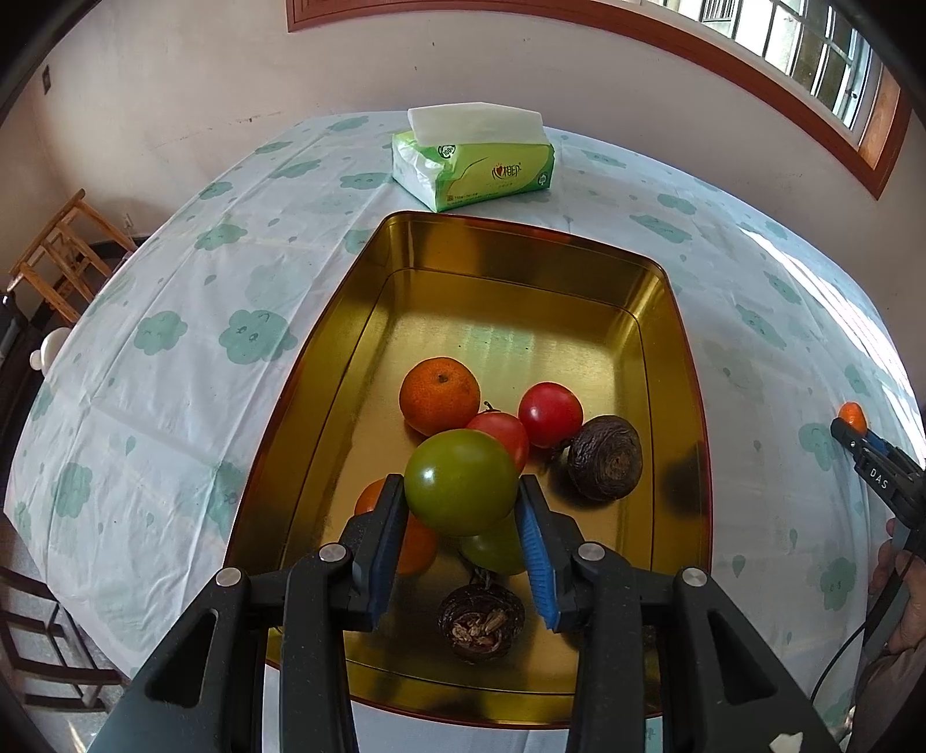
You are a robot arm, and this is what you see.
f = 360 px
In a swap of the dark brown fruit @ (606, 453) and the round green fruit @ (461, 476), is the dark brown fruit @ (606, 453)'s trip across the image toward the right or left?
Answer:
left
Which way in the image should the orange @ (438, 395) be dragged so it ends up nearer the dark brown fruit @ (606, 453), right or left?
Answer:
right
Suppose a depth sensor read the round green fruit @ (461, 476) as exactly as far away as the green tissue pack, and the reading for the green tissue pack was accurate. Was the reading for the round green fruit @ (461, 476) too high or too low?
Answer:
too high
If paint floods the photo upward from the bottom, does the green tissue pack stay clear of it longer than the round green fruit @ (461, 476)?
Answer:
yes
